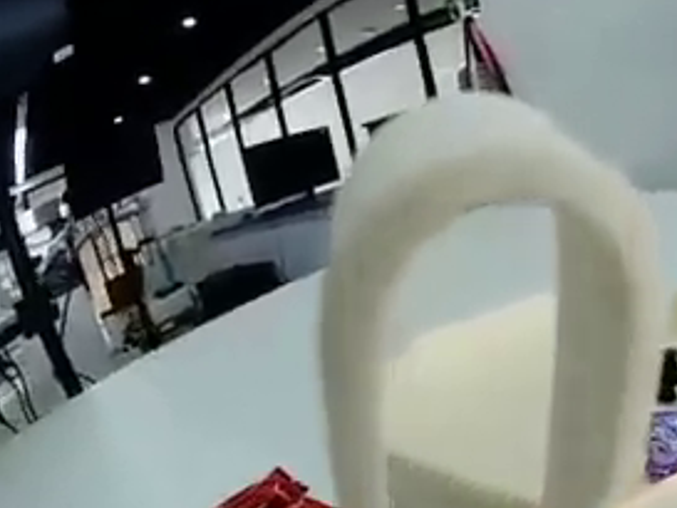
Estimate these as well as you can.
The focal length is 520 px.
Report the depth value at the spot at pixel (142, 400).
Answer:
49 centimetres
i need the depth for the spot at pixel (556, 87)
Answer:
291 centimetres
How far is the spot at pixel (556, 87) to the spot at pixel (142, 400)?
Answer:
307 centimetres
the camera and the spot at pixel (559, 110) more than 500 centimetres apart? Write 1 for yes and 0 for no.
Answer:
0
How far does the spot at pixel (276, 216) lie from the point of view of this shot?
Answer:
267 centimetres
Depth reading at the spot at pixel (412, 92)?
Answer:
431 centimetres
please estimate depth for the spot at pixel (229, 320)
Answer:
69 centimetres
